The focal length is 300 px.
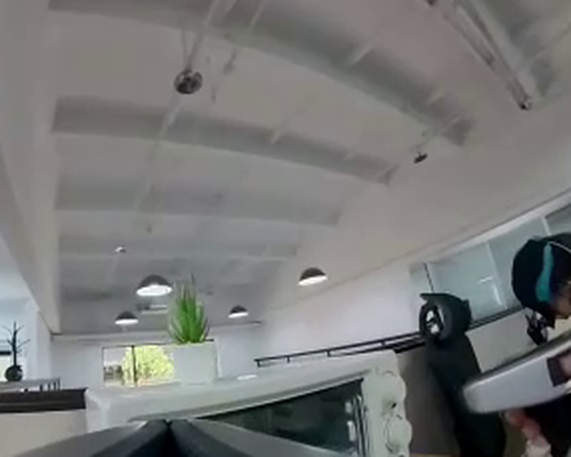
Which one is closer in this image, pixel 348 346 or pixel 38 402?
pixel 38 402

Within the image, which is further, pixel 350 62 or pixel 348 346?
pixel 348 346

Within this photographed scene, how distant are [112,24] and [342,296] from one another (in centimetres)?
572.5

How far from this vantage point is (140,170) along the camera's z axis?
12.253 ft

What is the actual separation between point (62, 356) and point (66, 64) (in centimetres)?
502.8

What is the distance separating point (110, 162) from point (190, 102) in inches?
51.68

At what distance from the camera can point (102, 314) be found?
505.7 cm

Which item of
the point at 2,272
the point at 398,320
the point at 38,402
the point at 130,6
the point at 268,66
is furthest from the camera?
the point at 398,320

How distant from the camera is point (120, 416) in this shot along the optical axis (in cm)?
18.6

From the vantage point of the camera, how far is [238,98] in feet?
10.879

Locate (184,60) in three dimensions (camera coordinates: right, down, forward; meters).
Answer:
(-0.831, -1.615, 2.626)

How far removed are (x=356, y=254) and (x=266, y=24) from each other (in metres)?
4.458

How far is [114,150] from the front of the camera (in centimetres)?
323.6

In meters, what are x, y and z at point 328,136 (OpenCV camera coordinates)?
(0.623, -1.265, 4.404)

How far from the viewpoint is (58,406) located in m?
0.336

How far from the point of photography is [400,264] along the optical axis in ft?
19.152

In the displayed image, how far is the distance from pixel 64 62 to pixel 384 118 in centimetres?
389.3

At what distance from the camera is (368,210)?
609.2 centimetres

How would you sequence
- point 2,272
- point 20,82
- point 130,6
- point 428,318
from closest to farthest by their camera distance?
point 428,318 → point 20,82 → point 130,6 → point 2,272

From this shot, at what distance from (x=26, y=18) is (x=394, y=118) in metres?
4.279

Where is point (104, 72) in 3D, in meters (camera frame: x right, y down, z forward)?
(-1.549, -1.551, 2.380)

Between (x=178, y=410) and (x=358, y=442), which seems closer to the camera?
(x=178, y=410)

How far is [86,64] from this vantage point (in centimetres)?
222.5
